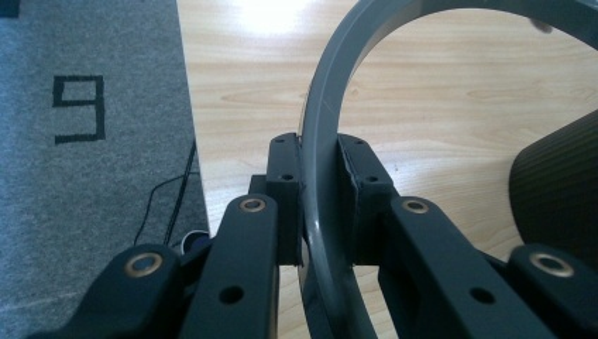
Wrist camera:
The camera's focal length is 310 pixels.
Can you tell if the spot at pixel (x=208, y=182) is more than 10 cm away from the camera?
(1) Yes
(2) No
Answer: 1
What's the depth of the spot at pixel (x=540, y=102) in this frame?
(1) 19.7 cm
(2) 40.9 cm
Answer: 2
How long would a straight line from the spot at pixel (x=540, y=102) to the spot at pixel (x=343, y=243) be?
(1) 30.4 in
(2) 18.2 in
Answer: 2
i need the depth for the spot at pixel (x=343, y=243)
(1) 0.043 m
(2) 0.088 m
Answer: 2
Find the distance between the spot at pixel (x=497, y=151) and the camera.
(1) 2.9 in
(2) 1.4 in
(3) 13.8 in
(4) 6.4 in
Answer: 3
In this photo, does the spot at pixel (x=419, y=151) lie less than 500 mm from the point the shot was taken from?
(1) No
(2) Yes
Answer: 2
